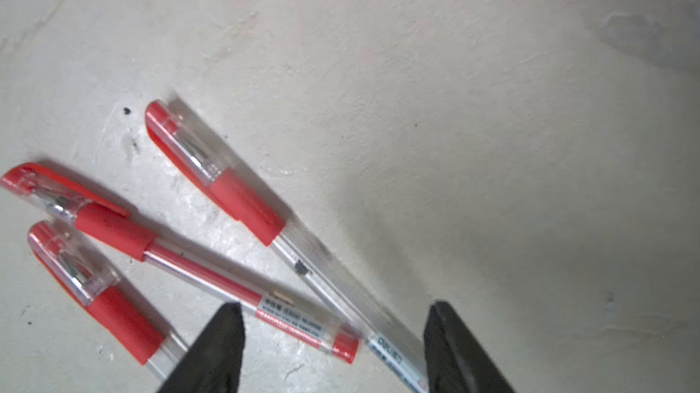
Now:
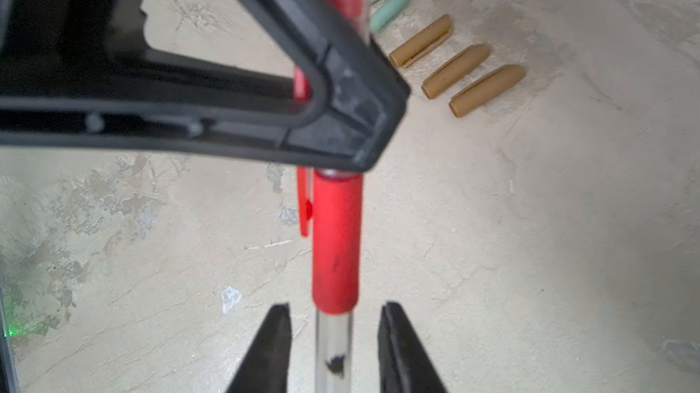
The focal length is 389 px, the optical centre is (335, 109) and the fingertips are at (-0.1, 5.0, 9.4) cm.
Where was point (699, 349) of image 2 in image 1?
[654, 25]
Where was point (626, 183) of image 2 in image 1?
out of view
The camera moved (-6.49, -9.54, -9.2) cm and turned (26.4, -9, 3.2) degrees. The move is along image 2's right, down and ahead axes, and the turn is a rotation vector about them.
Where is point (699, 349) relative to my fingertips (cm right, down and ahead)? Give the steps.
Match in image 1: (654, 25)
Lens distortion: small, but non-square pixels can throw off triangulation
Depth ≈ 20.6 cm
Right of the camera ≈ 19.4 cm
Down from the camera ≈ 12.0 cm
Offset = (right, down, depth) - fingertips = (19.4, 12.0, 20.6) - (-0.1, 5.0, 9.4) = (19.5, 7.0, 11.2) cm
If I closed now, would that point be between the fingertips? no
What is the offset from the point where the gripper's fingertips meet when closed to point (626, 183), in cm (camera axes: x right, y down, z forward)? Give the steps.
Match in image 1: out of view, so can't triangulate
Depth ≈ 24.6 cm
Right of the camera ≈ 18.5 cm
Down from the camera ≈ 4.4 cm
Offset = (right, down, depth) - fingertips = (18.5, 4.4, 24.6) - (-0.1, 5.0, 9.4) = (18.6, -0.6, 15.2) cm
If I closed now, would that point be between the fingertips? no
